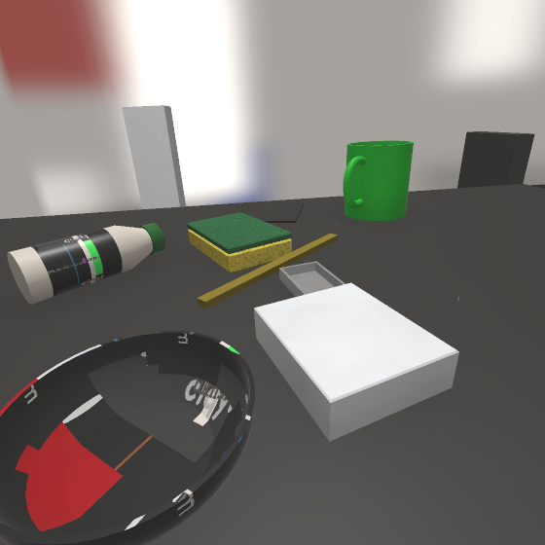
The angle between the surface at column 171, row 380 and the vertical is 48°.
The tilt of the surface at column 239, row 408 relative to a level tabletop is 55°.
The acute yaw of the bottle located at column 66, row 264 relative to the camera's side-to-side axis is 48°.
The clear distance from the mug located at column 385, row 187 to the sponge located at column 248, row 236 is 11.0 cm.
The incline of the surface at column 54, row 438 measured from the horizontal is 43°.
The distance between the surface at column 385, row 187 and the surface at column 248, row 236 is 20.3 cm.
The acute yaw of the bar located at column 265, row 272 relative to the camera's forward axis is 42°.
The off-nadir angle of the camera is 66°.
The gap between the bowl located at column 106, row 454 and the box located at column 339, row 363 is 2.6 cm.
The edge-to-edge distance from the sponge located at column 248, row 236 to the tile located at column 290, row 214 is 4.2 cm.
